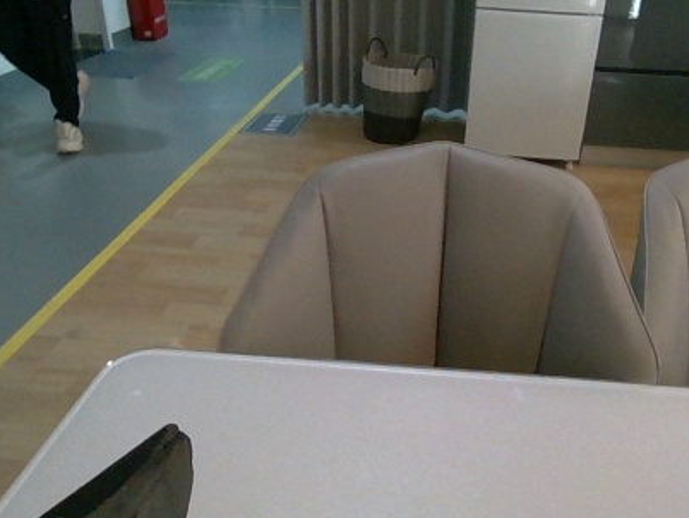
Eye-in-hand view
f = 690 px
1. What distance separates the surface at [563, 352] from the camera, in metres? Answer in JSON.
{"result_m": 0.754}
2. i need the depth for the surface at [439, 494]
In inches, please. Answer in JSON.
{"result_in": 21.6}
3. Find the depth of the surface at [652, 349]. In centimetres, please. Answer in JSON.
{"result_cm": 69.4}
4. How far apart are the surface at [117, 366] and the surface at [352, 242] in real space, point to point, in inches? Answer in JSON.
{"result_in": 11.2}
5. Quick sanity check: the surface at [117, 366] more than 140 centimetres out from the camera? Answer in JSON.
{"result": false}
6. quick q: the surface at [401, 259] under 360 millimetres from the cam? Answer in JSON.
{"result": false}
